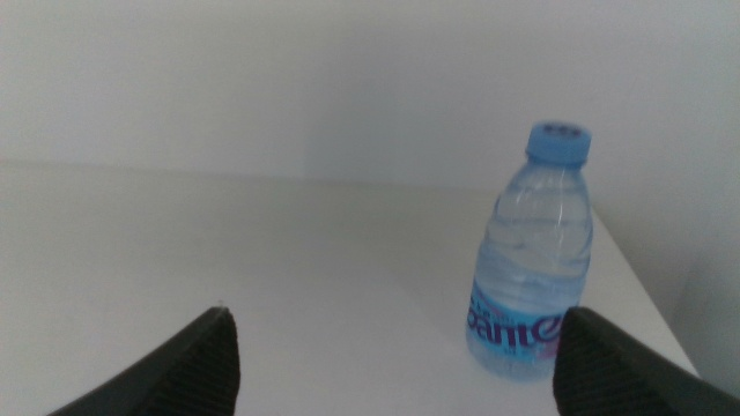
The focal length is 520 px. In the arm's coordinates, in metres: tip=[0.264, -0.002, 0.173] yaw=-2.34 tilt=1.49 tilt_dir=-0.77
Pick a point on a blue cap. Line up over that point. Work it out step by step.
Blue cap: at (559, 143)
Going straight down, the gripper lands: below the image
Error right in the image ≈ 0.094 m
Error up in the image ≈ 0.176 m
Image right, in the arm's axes = (cos(yaw), sin(yaw)) = (cos(-2.34), sin(-2.34)) = (-0.696, -0.718)
Image up, in the arm's axes = (-sin(yaw), cos(yaw)) = (0.718, -0.696)
Move = error right * image right + error up * image up = 0.094 * (-0.696, -0.718) + 0.176 * (0.718, -0.696) = (0.061, -0.190) m
Target = tip + move = (0.264, -0.002) + (0.061, -0.190) = (0.325, -0.192) m
Length of the move = sqrt(0.061^2 + (-0.190)^2) = 0.200 m
Lined up before moving (within 0.02 m)? 0.200 >= 0.02, so no
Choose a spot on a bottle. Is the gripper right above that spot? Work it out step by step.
Bottle: at (535, 244)
Going straight down, the gripper lands: below the image
Error right in the image ≈ 0.092 m
Error up in the image ≈ 0.175 m
Image right, in the arm's axes = (cos(yaw), sin(yaw)) = (cos(-2.34), sin(-2.34)) = (-0.696, -0.718)
Image up, in the arm's axes = (-sin(yaw), cos(yaw)) = (0.718, -0.696)
Move = error right * image right + error up * image up = 0.092 * (-0.696, -0.718) + 0.175 * (0.718, -0.696) = (0.062, -0.188) m
Target = tip + move = (0.264, -0.002) + (0.062, -0.188) = (0.326, -0.190) m
Length of the move = sqrt(0.062^2 + (-0.188)^2) = 0.198 m
Lined up (within 0.02 m)? 0.198 >= 0.02, so no
